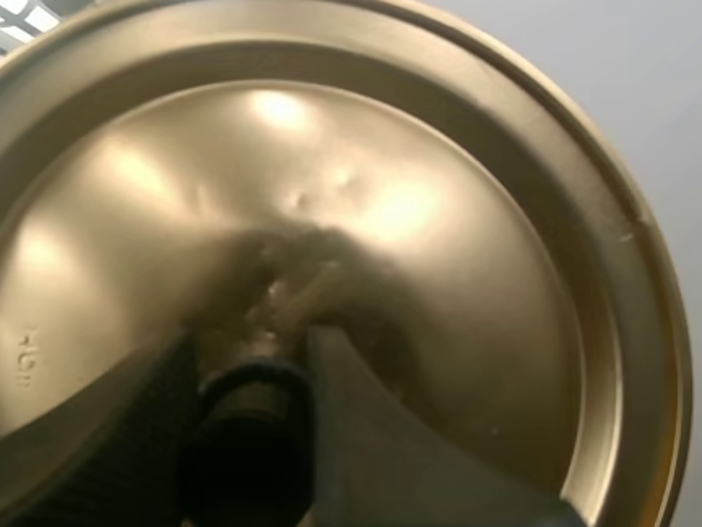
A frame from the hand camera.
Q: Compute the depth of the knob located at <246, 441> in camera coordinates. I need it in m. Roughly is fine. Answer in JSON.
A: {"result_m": 0.11}
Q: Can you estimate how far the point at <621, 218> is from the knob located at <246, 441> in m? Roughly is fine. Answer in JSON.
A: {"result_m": 0.09}
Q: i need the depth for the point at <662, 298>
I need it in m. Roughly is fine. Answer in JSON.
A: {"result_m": 0.14}
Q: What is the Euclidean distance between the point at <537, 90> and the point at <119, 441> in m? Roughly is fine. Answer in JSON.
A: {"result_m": 0.11}
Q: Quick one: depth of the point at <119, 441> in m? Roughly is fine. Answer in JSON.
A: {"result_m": 0.09}
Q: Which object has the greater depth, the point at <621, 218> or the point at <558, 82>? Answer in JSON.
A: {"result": "point at <558, 82>"}
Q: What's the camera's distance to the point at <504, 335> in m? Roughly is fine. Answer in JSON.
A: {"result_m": 0.15}
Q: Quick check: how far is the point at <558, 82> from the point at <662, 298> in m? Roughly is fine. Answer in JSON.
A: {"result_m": 0.39}
